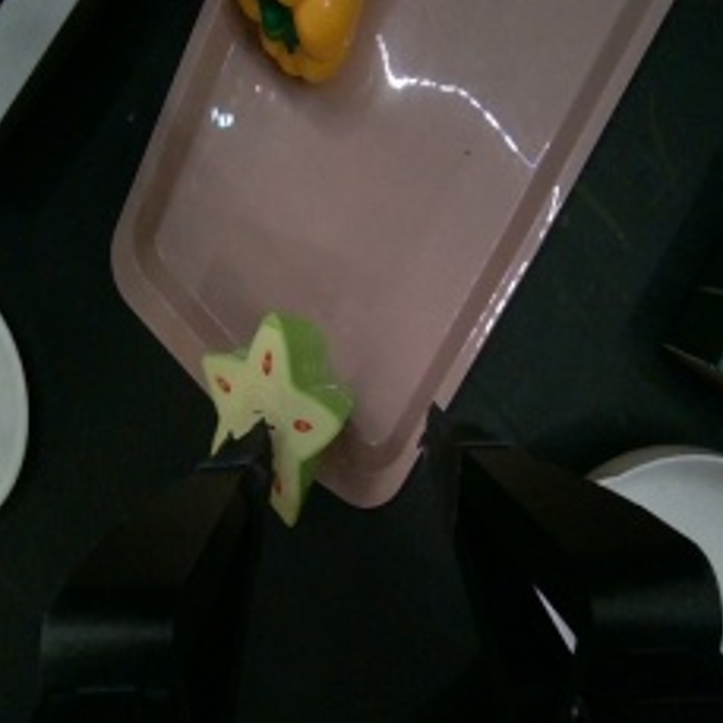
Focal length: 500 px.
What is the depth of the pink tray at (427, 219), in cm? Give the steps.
True span ≈ 15.1 cm
Edge pixels: (185, 60), (534, 250)
Span in pixels = √((534 − 185)² + (250 − 60)²) = 397 px
Depth = focal length × true span / span in pixels = 500 × 15.1 / 397 = 19.0 cm
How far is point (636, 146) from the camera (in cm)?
19.9
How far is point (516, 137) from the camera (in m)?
0.196
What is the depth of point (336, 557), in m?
0.228
